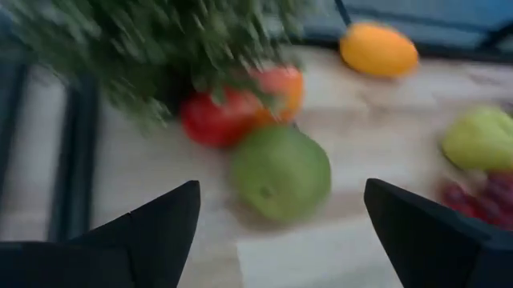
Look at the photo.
After a quarter turn clockwise, is the green apple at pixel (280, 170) below or above the yellow-orange fruit at pixel (378, 51)?
Answer:
above
If I tell someone standing where the camera is to look left of the green pear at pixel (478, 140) to find the green apple, is that correct advice?
Answer:
yes
If you set aside whichever of the yellow-orange fruit at pixel (378, 51) and the green apple is farther from the camera, is the green apple what remains?
Answer:
yes
In Hebrew reading order, which of the green pear or the yellow-orange fruit at pixel (378, 51) would be read last?
Answer:
the yellow-orange fruit
If y increases upward from the bottom of the image, is the y of the yellow-orange fruit at pixel (378, 51) minus the y of the green pear negative or positive?
Answer:
positive
